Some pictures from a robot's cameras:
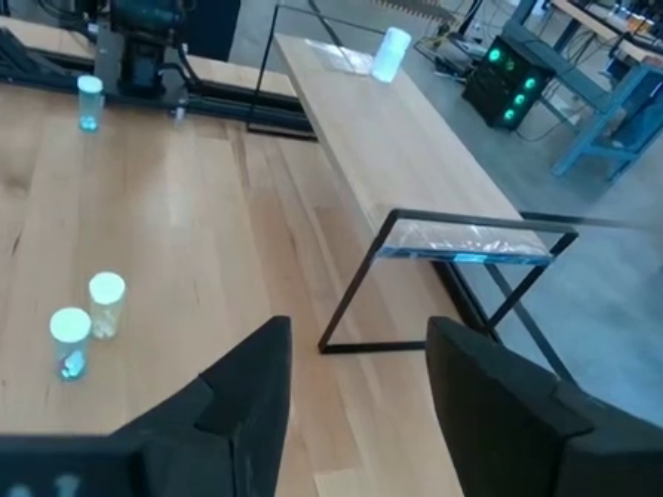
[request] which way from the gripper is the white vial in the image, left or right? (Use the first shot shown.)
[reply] left
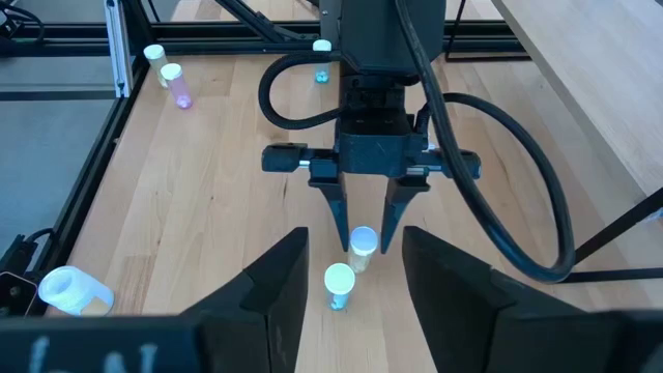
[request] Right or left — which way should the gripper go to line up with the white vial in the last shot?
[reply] left
